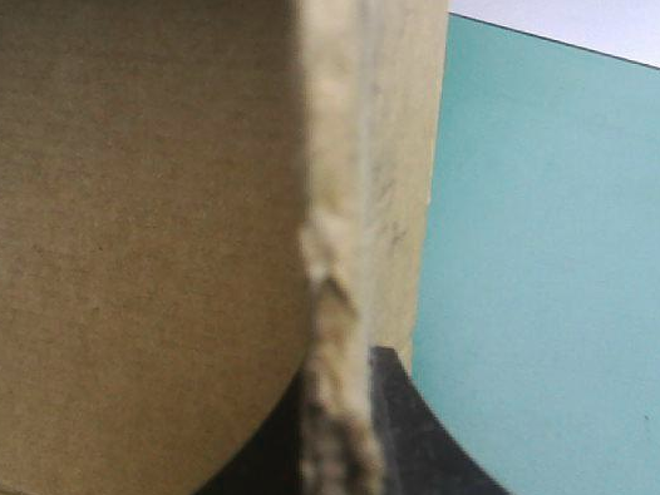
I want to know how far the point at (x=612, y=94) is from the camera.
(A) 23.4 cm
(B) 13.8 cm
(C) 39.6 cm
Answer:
(C) 39.6 cm
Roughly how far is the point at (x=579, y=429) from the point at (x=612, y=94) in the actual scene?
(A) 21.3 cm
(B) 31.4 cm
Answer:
(A) 21.3 cm
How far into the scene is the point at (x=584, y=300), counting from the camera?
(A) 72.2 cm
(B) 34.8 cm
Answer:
(B) 34.8 cm
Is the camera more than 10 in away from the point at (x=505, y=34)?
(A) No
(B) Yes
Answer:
(B) Yes
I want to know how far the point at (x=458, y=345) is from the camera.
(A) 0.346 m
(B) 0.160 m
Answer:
(A) 0.346 m
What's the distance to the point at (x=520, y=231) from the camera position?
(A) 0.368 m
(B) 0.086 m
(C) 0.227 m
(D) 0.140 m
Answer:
(A) 0.368 m
